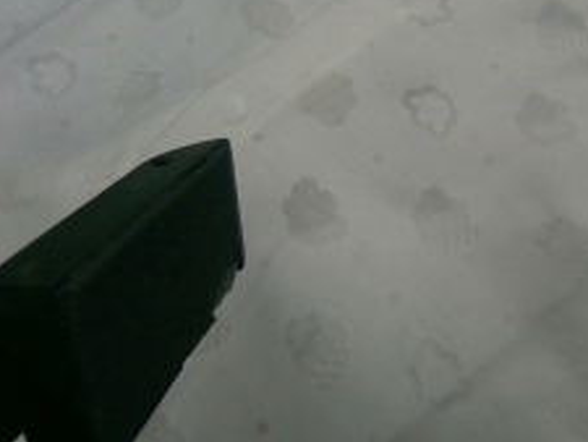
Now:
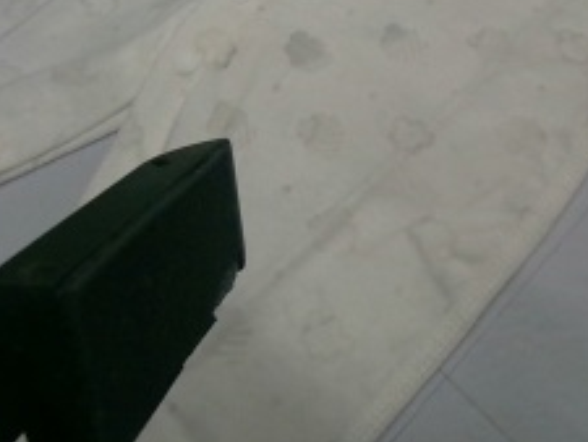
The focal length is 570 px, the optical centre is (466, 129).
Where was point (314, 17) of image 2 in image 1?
[329, 158]
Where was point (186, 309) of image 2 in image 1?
on the gripper
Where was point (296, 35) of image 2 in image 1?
[301, 185]
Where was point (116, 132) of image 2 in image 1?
hidden
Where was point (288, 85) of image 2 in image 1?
[282, 261]
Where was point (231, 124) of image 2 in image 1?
hidden
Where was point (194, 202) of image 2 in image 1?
on the gripper
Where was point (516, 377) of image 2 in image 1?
out of view
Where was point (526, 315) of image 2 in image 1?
out of view
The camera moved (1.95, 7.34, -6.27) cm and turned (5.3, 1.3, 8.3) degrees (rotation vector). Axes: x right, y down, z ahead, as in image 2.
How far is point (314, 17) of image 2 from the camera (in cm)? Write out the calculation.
Same point in image 1: (329, 158)
Lens distortion: small
With the camera's turn undone = (329, 158) rotated by (-5.3, -1.3, -8.3) degrees = (323, 232)
Shift in y = 232 - 17 = 215 px
Pixels from centre = 232 - 129 = 103 px
Depth = (focal length * move down - pixels from centre * move ahead) / shift = (570 * 7.34 - 103 * (-6.27)) / 215 = (4183.8 - (-645.81)) / 215 = 4829.61 / 215 = 22.5 cm
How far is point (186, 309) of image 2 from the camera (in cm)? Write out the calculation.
Same point in image 1: it moves with the camera, so can't triangulate
Estimated depth: about 7.6 cm
